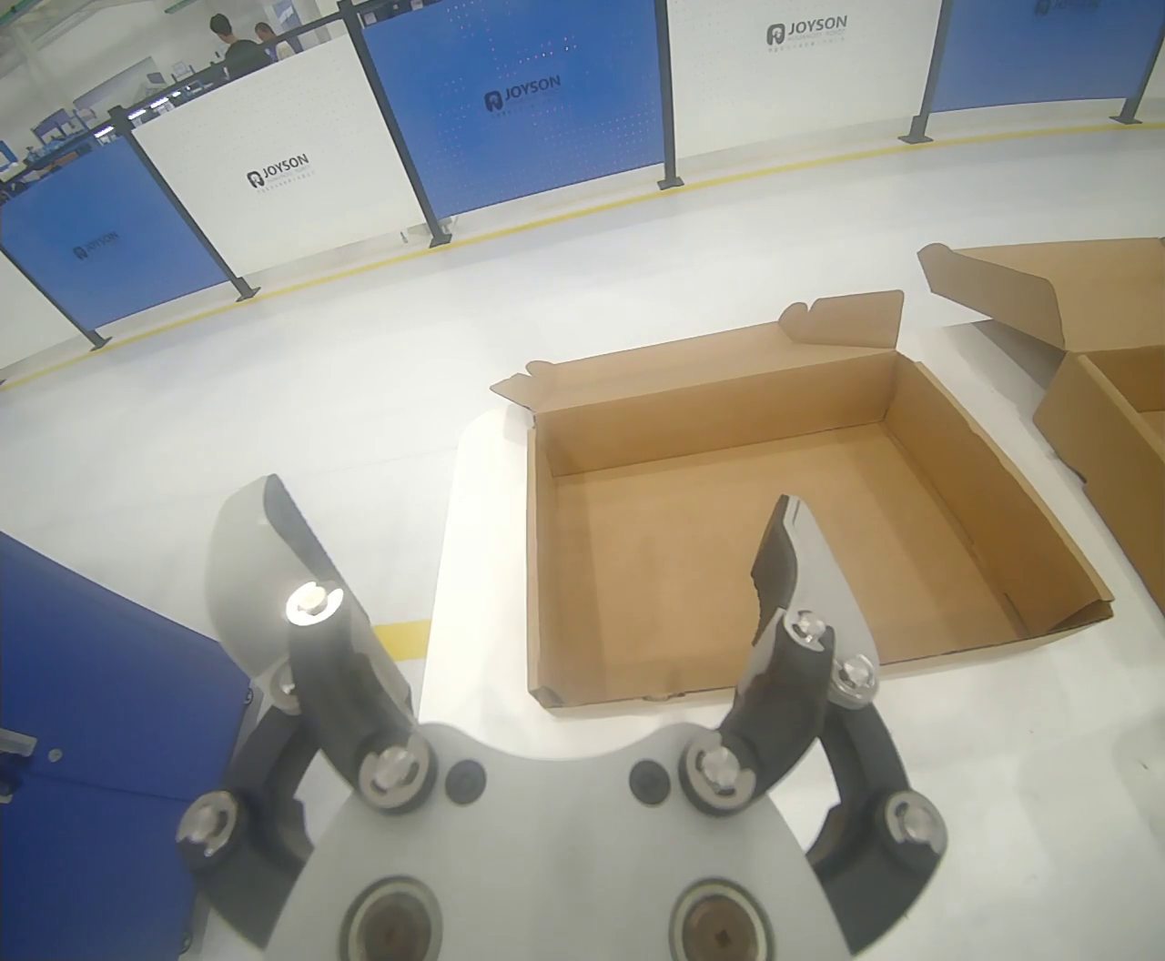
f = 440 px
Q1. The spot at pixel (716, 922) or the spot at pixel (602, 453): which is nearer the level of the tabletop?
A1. the spot at pixel (602, 453)

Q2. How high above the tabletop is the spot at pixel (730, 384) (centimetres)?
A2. 6.0 cm

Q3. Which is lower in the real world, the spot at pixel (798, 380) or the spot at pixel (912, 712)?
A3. the spot at pixel (912, 712)

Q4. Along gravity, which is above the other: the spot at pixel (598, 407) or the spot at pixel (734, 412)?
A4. the spot at pixel (598, 407)

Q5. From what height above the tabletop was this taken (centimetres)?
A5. 31.6 cm

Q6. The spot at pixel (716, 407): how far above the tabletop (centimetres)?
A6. 4.2 cm

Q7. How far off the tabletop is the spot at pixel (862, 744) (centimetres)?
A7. 22.3 cm

